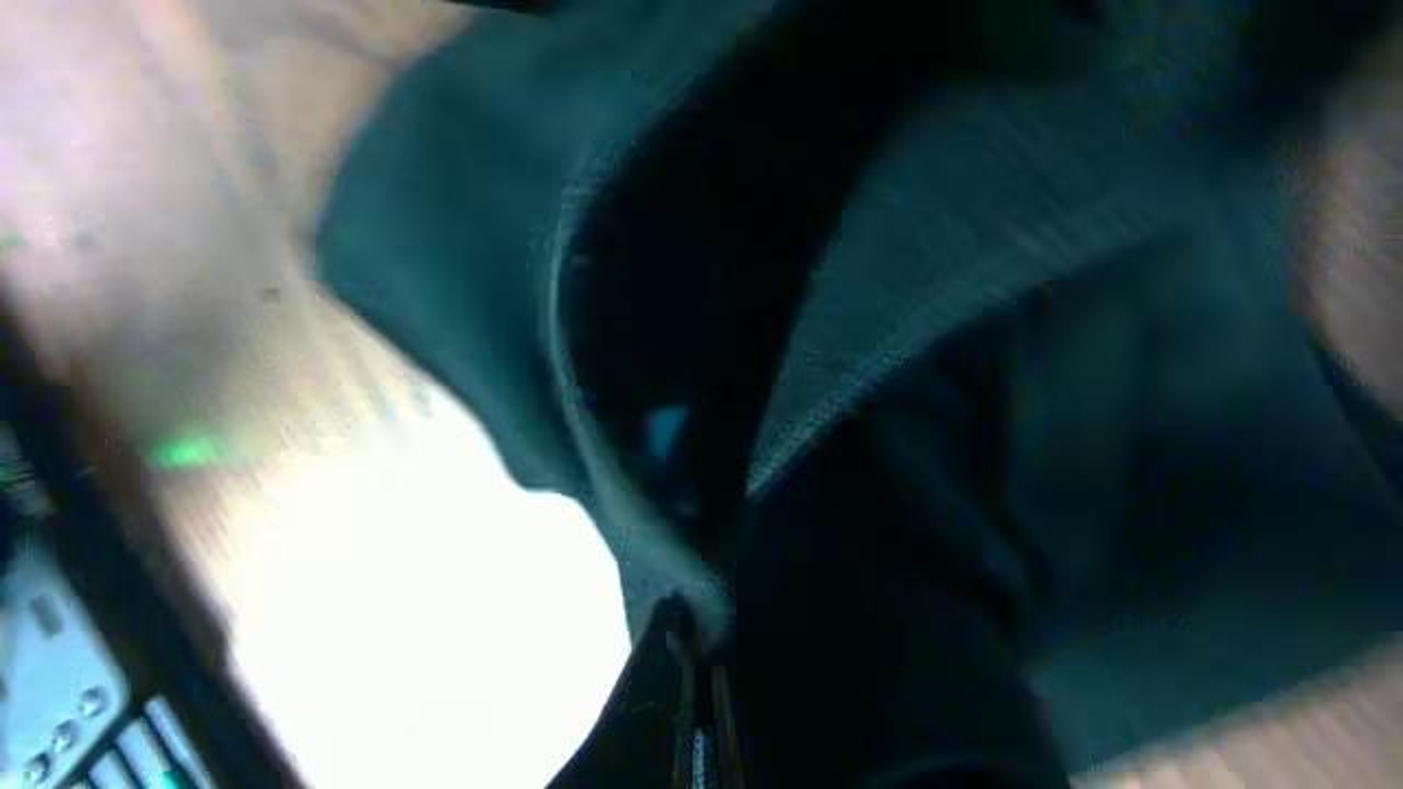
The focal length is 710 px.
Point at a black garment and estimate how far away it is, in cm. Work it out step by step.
Pixel: (753, 233)
Endpoints: (457, 392), (1351, 392)
Size in the image = 1351 − 457 = 894 px
Real size ≈ 21.8 cm
Distance = focal length × real size / size in the image = 710 × 21.8 / 894 = 17.3 cm
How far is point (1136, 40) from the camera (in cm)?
15.3
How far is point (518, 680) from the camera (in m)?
0.21
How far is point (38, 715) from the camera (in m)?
0.24
